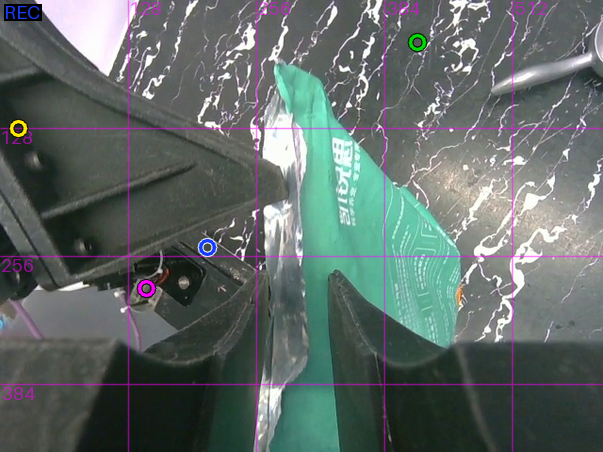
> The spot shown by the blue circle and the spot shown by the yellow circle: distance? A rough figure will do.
approximately 48 centimeters
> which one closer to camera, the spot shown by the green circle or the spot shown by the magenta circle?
the spot shown by the green circle
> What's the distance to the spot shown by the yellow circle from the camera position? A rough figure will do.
approximately 11 centimeters
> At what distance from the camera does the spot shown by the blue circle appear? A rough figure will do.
approximately 58 centimeters
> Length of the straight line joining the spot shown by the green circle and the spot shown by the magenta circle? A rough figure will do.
approximately 55 centimeters
